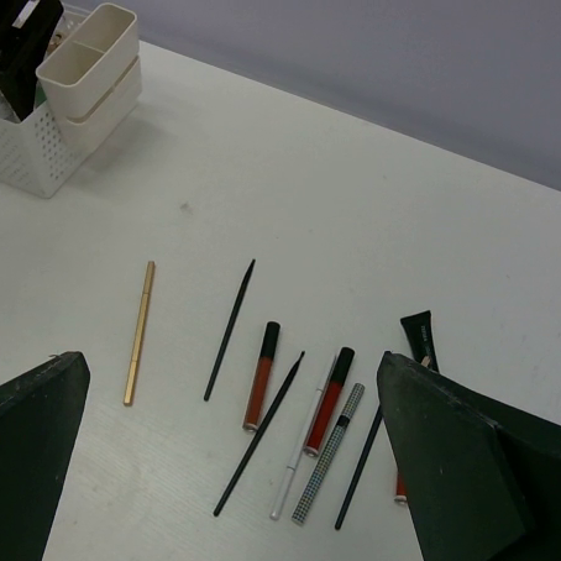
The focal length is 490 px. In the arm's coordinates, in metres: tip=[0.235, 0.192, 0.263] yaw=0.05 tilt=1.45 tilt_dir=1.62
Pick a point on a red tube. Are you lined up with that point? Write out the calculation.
Red tube: pixel (260, 377)
Spot straight below the gripper: (221, 517)
Gap right in the image ≈ 0.032 m
Gap up in the image ≈ 0.111 m
Image right, in the arm's axes = (cos(yaw), sin(yaw)) = (cos(0.05), sin(0.05)) = (0.999, 0.050)
Image up, in the arm's axes = (-sin(yaw), cos(yaw)) = (-0.050, 0.999)
Move = gap right · image right + gap up · image up = 0.032 · (0.999, 0.050) + 0.111 · (-0.050, 0.999) = (0.026, 0.112) m
Goal = tip + move = (0.235, 0.192) + (0.026, 0.112) = (0.261, 0.304) m
Length of the move = √(0.026² + 0.112²) = 0.115 m
Lined up (within 0.02 m)? 0.115 ≥ 0.02, so no
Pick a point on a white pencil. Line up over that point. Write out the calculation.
White pencil: pixel (298, 452)
Spot straight below the gripper: (221, 517)
Gap right in the image ≈ 0.062 m
Gap up in the image ≈ 0.049 m
Image right, in the arm's axes = (cos(yaw), sin(yaw)) = (cos(0.05), sin(0.05)) = (0.999, 0.050)
Image up, in the arm's axes = (-sin(yaw), cos(yaw)) = (-0.050, 0.999)
Move = gap right · image right + gap up · image up = 0.062 · (0.999, 0.050) + 0.049 · (-0.050, 0.999) = (0.059, 0.052) m
Goal = tip + move = (0.235, 0.192) + (0.059, 0.052) = (0.294, 0.244) m
Length of the move = √(0.059² + 0.052²) = 0.079 m
Lined up to begin with (within 0.02 m)? 0.079 ≥ 0.02, so no
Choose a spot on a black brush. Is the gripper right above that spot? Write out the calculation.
Black brush: pixel (230, 328)
Spot straight below the gripper: (221, 517)
Gap right in the image ≈ 0.006 m
Gap up in the image ≈ 0.164 m
Image right, in the arm's axes = (cos(yaw), sin(yaw)) = (cos(0.05), sin(0.05)) = (0.999, 0.050)
Image up, in the arm's axes = (-sin(yaw), cos(yaw)) = (-0.050, 0.999)
Move = gap right · image right + gap up · image up = 0.006 · (0.999, 0.050) + 0.164 · (-0.050, 0.999) = (-0.002, 0.164) m
Goal = tip + move = (0.235, 0.192) + (-0.002, 0.164) = (0.233, 0.356) m
Length of the move = √((-0.002)² + 0.164²) = 0.164 m
Lined up (within 0.02 m)? 0.164 ≥ 0.02, so no
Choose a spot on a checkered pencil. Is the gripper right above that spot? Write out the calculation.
Checkered pencil: pixel (330, 454)
Spot straight below the gripper: (221, 517)
Gap right in the image ≈ 0.087 m
Gap up in the image ≈ 0.047 m
Image right, in the arm's axes = (cos(yaw), sin(yaw)) = (cos(0.05), sin(0.05)) = (0.999, 0.050)
Image up, in the arm's axes = (-sin(yaw), cos(yaw)) = (-0.050, 0.999)
Move = gap right · image right + gap up · image up = 0.087 · (0.999, 0.050) + 0.047 · (-0.050, 0.999) = (0.085, 0.051) m
Goal = tip + move = (0.235, 0.192) + (0.085, 0.051) = (0.320, 0.243) m
Length of the move = √(0.085² + 0.051²) = 0.099 m
Lined up (within 0.02 m)? 0.099 ≥ 0.02, so no
